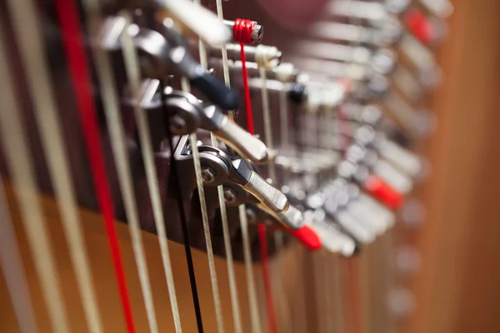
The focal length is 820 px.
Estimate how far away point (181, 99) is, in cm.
21.7
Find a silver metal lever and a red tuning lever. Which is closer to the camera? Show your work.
Silver metal lever: at (217, 125), depth ≈ 21.6 cm
Red tuning lever: at (383, 191), depth ≈ 36.0 cm
Depths: 21.6 < 36.0
Closer to the camera: silver metal lever
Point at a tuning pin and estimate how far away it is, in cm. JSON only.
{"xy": [358, 32], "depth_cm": 36.3}
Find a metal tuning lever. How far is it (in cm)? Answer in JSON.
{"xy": [167, 58], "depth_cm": 20.5}
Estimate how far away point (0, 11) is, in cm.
18.6
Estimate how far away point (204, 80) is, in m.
0.21
